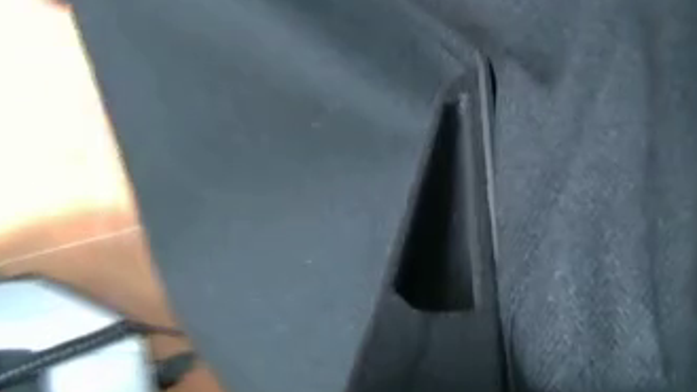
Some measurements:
Need depth of pixel (104, 276) from the camera. Give it in inches. Leave out the unit.
=> 46.5
How far away does pixel (104, 272) sit from the point where this was shot? Give it in inches. Leave out the unit.
=> 46.6
I'd like to know the distance between pixel (77, 380) and pixel (115, 208). Give it in inches. Leave out the unit.
=> 16.5
So how far away from us is pixel (77, 380) in this picture? Give it in inches. Leave out the unit.
=> 33.7
